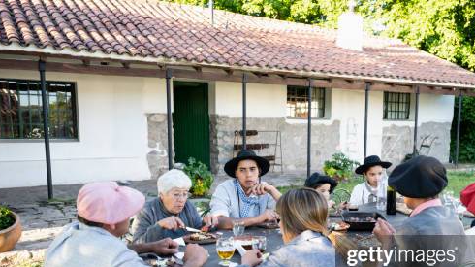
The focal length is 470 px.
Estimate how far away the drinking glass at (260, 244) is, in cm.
284.4
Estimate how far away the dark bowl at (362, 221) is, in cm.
353.9
